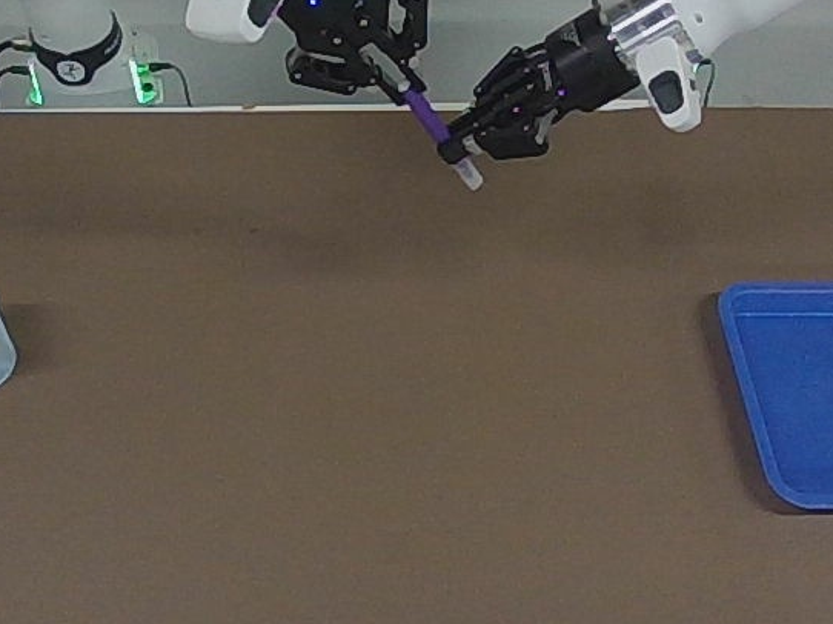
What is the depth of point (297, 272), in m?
1.091
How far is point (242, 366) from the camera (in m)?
1.016
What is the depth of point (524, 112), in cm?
78.4
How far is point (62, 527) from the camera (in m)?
0.911
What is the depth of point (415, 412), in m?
0.988
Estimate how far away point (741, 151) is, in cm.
120.7
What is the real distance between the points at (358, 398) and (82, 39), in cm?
63.8
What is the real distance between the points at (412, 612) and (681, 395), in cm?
37.1
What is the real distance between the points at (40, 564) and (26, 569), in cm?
1.3
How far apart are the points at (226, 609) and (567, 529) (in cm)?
33.4
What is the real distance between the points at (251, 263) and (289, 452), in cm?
24.7
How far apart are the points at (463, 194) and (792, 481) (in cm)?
49.1
